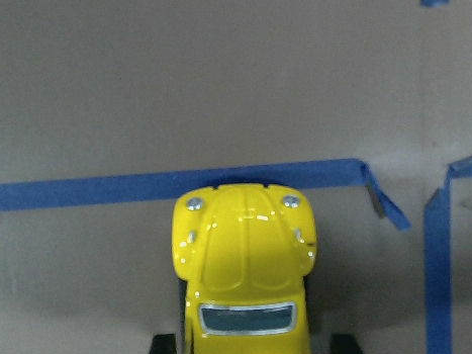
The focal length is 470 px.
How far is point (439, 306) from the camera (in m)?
0.18
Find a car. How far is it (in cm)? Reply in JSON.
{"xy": [244, 239], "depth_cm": 14.9}
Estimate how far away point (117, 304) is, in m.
0.18
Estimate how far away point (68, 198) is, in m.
0.18
